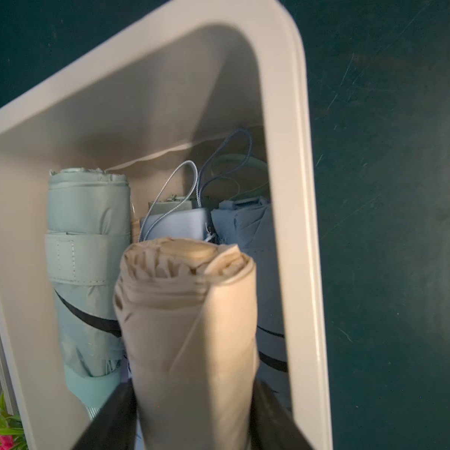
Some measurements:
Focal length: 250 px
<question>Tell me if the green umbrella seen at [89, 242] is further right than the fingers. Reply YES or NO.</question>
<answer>NO</answer>
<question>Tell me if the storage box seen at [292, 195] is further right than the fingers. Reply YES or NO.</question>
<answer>YES</answer>
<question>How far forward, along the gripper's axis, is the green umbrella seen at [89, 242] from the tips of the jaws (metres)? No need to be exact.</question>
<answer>Approx. 0.08 metres.</answer>
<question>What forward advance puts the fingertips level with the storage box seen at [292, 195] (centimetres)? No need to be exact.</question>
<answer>Around 2 centimetres forward.</answer>
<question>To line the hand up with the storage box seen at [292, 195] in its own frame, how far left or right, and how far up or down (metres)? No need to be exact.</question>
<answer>Shift 0.03 metres right and 0.06 metres up.</answer>
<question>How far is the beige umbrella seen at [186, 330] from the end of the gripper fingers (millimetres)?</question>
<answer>Around 37 millimetres, I'd say.</answer>
